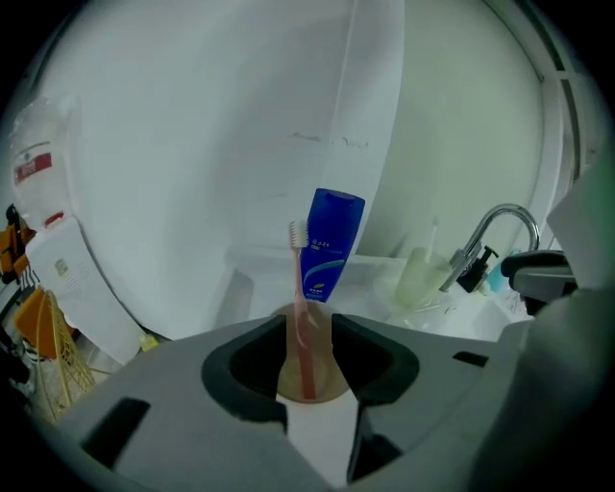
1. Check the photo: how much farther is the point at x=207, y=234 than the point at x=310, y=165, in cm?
About 4.3 cm further away.
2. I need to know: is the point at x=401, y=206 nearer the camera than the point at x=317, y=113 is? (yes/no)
no
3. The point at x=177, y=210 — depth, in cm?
Somewhere near 21.7 cm.
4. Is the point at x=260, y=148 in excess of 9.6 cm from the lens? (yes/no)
yes
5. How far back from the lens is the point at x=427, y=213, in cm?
39.3 cm from the camera.
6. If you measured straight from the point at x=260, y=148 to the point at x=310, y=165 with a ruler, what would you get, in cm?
Estimated: 7.8 cm.
